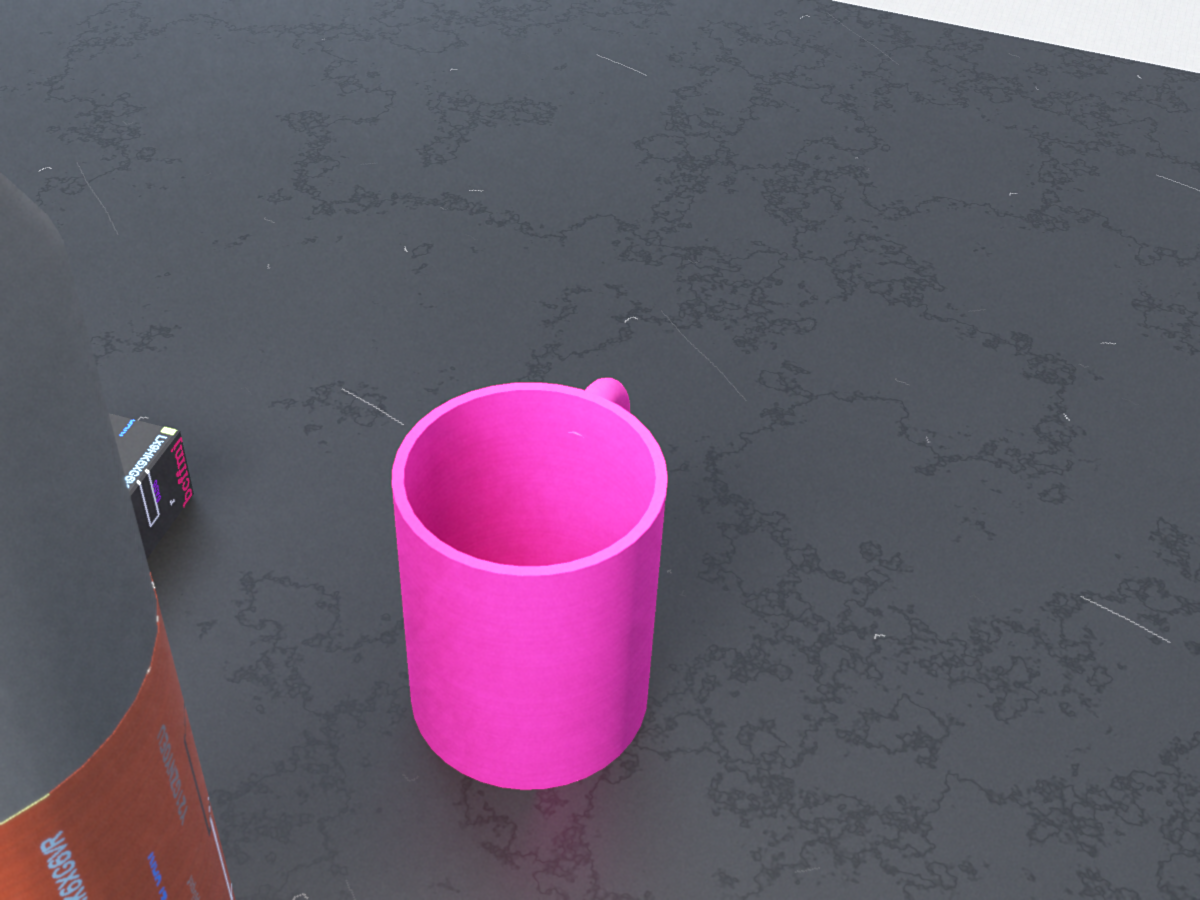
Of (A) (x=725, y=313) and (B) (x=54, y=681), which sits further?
(A) (x=725, y=313)

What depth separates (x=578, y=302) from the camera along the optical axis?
1.975ft

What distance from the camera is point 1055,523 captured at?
0.521 metres

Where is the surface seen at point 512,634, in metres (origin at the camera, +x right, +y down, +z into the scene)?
(-0.023, 0.048, 0.388)

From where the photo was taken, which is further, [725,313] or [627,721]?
[725,313]

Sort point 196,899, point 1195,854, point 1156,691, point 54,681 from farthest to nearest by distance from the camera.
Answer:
1. point 1156,691
2. point 1195,854
3. point 196,899
4. point 54,681

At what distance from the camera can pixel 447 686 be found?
41.4 cm

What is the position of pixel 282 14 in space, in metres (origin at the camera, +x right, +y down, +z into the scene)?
(-0.162, -0.222, 0.766)

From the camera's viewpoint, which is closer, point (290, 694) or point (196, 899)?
point (196, 899)

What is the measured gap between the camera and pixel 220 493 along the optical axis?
51.8 centimetres

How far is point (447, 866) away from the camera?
1.368ft

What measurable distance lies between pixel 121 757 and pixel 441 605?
13.4 cm

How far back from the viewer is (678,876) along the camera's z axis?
0.417 m

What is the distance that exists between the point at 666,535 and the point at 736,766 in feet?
0.310

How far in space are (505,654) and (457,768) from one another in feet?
0.205

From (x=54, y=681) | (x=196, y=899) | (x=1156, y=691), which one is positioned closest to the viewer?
(x=54, y=681)

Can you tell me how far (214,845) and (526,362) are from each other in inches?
11.07

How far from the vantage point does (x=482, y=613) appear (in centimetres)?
38.4

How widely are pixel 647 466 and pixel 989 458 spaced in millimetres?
185

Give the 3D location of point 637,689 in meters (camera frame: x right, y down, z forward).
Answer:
(0.011, 0.069, 0.433)

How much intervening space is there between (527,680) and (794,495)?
160 mm

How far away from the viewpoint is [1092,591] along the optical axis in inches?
19.64

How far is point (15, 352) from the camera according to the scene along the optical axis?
8.22 inches
